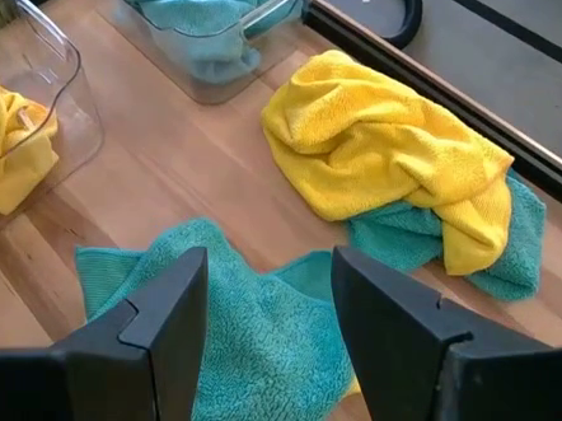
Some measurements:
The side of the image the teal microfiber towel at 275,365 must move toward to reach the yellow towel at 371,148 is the right.
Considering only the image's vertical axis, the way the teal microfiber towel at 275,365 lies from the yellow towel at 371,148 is down.
